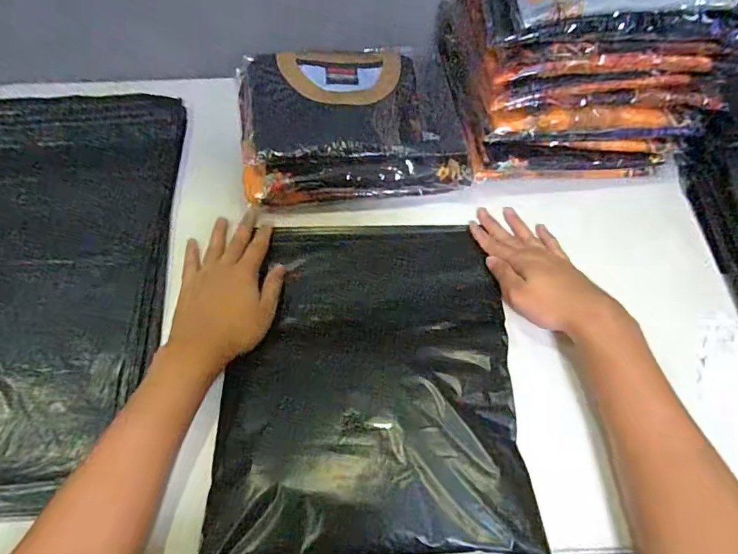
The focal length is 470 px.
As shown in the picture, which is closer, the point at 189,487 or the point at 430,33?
the point at 189,487

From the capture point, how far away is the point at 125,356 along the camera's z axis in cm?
46.8

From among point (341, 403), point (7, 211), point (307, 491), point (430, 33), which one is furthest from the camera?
point (430, 33)

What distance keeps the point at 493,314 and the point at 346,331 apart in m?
0.151

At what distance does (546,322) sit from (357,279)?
0.649 ft

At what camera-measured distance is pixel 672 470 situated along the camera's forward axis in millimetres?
356

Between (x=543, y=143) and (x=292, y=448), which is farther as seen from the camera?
(x=543, y=143)

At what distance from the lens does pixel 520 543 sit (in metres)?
0.372

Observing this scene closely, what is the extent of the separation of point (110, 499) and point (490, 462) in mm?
300

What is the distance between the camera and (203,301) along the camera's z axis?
441 mm

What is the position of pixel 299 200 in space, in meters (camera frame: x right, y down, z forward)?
(-0.079, -0.087, 0.534)

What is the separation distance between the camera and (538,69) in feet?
1.457

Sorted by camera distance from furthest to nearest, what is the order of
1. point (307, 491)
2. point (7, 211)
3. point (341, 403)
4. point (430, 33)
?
point (430, 33) → point (7, 211) → point (341, 403) → point (307, 491)

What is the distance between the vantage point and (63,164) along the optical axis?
562 mm

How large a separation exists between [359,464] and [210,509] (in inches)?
5.19

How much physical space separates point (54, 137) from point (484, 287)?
0.553m

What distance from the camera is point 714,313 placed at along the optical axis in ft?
1.594

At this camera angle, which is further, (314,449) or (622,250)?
(622,250)

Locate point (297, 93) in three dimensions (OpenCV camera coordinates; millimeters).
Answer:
(-82, -212, 540)

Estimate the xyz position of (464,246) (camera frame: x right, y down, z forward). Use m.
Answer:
(0.107, -0.034, 0.527)

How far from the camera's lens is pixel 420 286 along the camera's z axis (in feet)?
1.641

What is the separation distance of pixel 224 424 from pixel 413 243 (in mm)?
271

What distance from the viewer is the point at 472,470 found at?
0.401m
